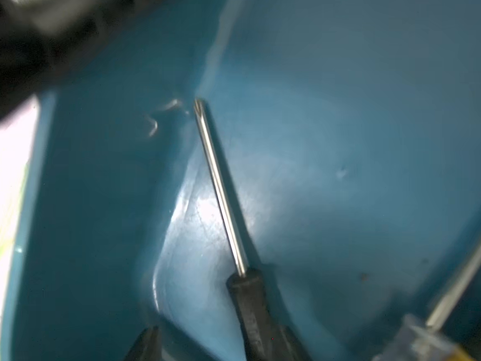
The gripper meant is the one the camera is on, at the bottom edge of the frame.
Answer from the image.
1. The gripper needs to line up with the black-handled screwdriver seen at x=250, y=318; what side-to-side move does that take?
1.6 centimeters right.
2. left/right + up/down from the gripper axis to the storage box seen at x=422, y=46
7.3 centimeters right, then 8.4 centimeters up.
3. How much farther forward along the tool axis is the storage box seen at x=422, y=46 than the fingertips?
4.5 centimeters.
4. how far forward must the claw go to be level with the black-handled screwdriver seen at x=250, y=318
1.9 centimeters.
